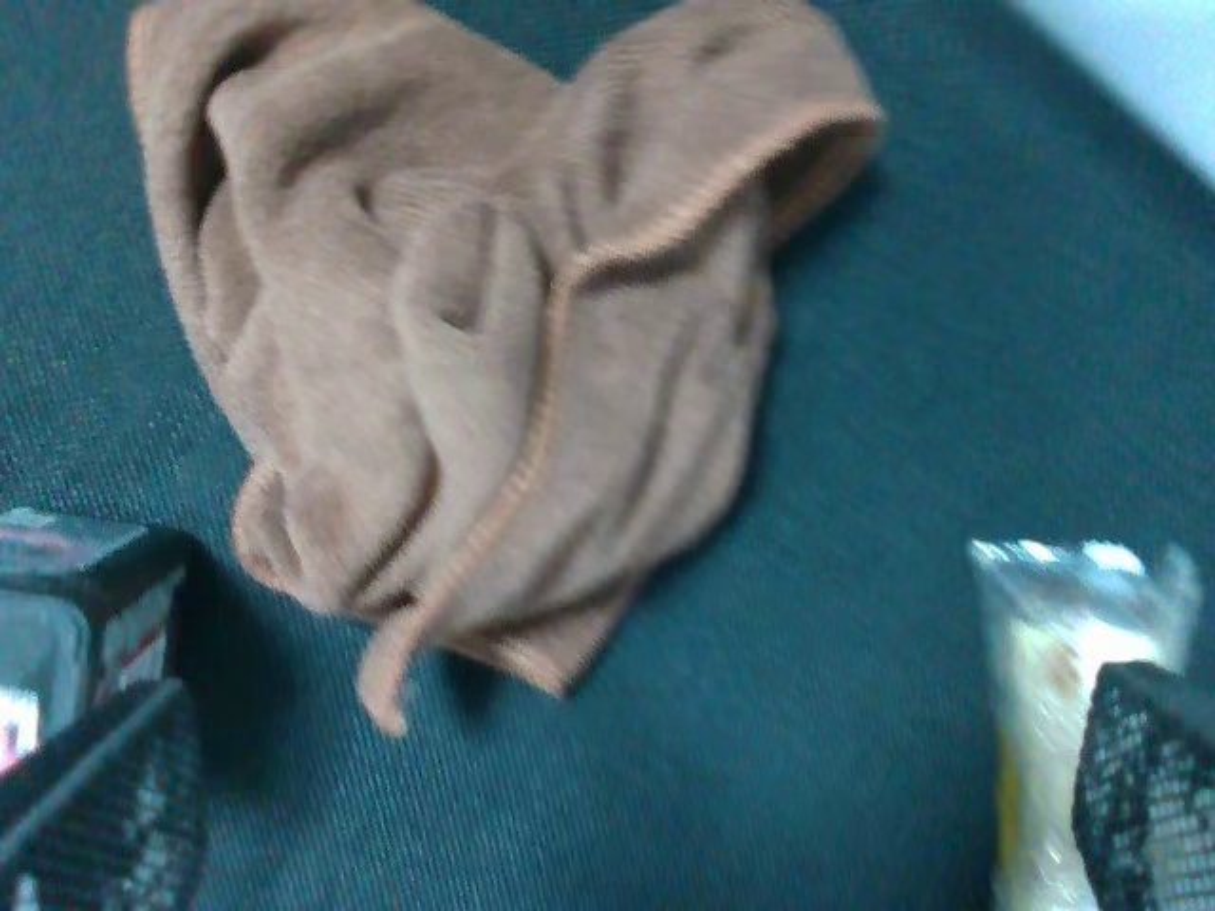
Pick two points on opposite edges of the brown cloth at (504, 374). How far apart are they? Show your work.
True size ≈ 14.4 cm
Endpoints: (504, 52), (504, 667)
Size in pixels = 667 − 52 = 615 px
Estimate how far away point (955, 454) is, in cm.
29.6
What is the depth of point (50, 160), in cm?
26.1
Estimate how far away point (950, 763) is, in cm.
30.8
